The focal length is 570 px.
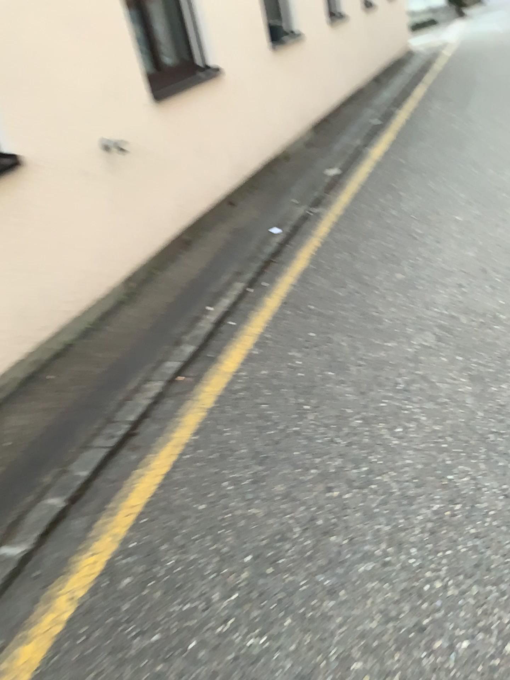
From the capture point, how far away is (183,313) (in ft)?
10.7

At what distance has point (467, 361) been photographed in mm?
2270

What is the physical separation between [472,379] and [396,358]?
0.35m

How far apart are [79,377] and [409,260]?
6.30ft

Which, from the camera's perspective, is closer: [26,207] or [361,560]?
[361,560]

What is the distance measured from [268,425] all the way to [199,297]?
1.40m

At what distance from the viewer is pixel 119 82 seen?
348cm

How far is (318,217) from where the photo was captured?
4359 millimetres

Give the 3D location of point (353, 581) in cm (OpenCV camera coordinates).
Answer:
(26, 66, 150)

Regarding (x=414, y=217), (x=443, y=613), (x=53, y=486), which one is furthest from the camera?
(x=414, y=217)

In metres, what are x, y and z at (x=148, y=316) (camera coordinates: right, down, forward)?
(-0.61, -0.10, 3.30)

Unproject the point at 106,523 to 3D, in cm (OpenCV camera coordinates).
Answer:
(-50, 64, 192)

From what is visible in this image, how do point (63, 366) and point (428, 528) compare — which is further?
point (63, 366)

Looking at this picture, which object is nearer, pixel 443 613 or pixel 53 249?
pixel 443 613

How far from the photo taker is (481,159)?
480 centimetres

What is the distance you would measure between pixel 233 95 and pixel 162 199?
1589 millimetres

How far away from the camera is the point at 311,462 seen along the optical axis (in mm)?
1960

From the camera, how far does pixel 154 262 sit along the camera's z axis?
156 inches

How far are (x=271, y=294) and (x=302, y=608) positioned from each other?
2.09 metres

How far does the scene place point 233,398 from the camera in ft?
7.98

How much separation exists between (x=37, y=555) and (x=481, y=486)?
1.41 meters

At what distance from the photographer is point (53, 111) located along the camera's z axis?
9.70 ft

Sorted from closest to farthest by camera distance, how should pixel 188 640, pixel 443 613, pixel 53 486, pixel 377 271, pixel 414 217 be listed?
pixel 443 613, pixel 188 640, pixel 53 486, pixel 377 271, pixel 414 217
